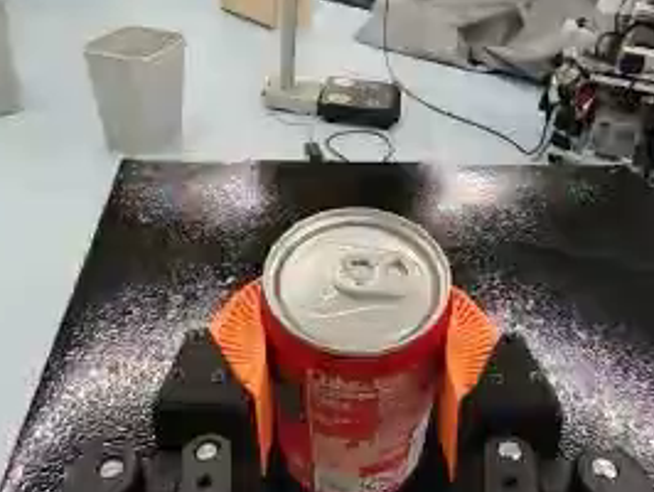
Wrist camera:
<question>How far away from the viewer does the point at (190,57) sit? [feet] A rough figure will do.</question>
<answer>~10 feet</answer>
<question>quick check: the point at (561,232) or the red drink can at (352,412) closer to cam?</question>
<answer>the red drink can at (352,412)</answer>
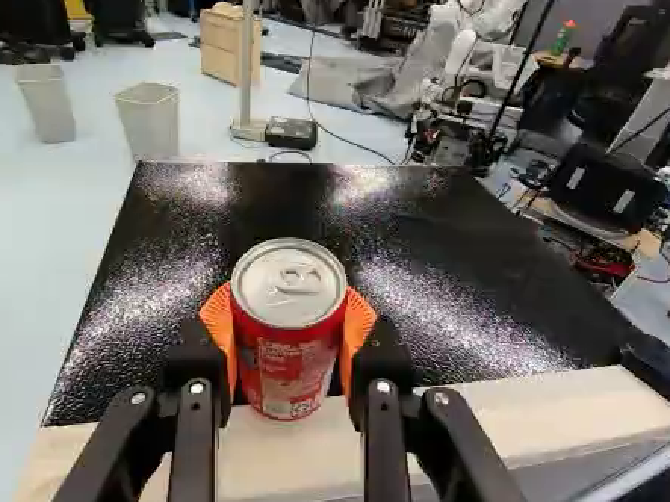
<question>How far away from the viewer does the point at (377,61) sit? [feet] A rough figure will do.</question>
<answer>~15 feet</answer>
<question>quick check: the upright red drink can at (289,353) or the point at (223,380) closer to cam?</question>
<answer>the point at (223,380)</answer>
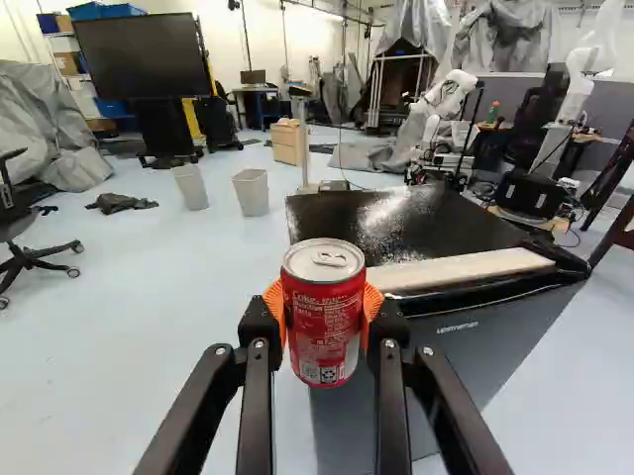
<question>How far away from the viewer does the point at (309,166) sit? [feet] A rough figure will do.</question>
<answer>~12 feet</answer>
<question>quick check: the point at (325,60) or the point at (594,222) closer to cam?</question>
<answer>the point at (594,222)</answer>
